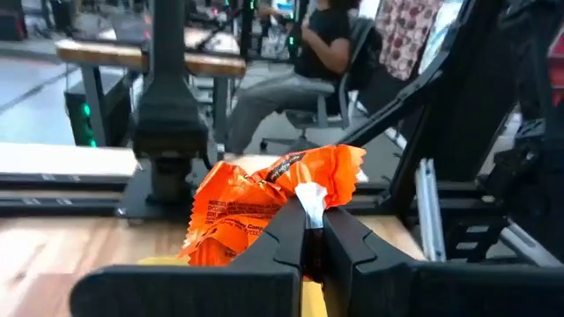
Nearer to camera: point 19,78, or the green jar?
no green jar in this image
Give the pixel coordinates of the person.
322,44
